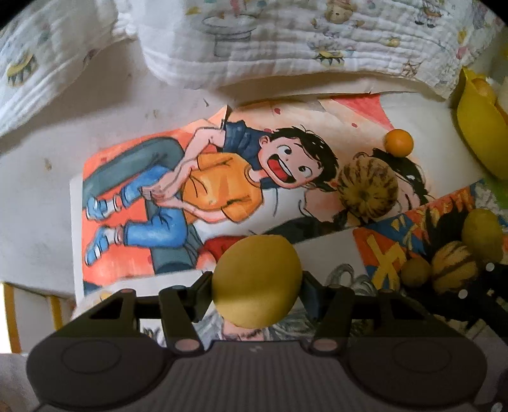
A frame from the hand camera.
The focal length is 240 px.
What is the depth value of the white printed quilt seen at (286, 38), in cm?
Approx. 12 centimetres.
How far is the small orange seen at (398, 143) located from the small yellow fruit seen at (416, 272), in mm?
Approx. 137 millimetres.
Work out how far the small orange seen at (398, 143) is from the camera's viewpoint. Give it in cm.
Approx. 21 centimetres.
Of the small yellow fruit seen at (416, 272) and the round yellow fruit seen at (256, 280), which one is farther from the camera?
The small yellow fruit.
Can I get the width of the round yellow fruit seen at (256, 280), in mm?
Approx. 50 millimetres.
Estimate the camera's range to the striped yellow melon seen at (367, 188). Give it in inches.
Approx. 6 inches.
